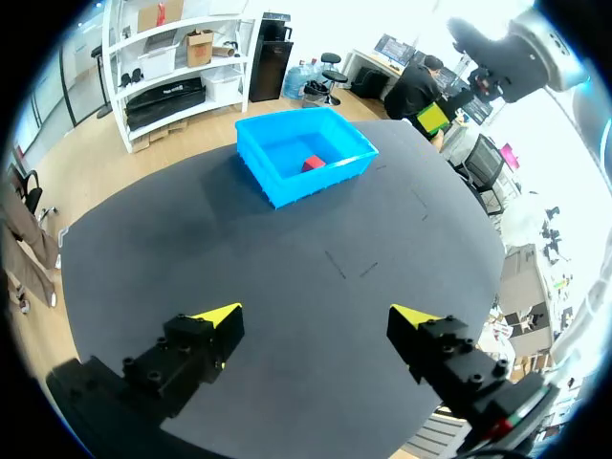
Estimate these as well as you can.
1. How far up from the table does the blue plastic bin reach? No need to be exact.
0.07 metres
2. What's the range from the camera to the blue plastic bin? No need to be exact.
0.38 metres
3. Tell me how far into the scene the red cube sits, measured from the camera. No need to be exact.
0.34 metres
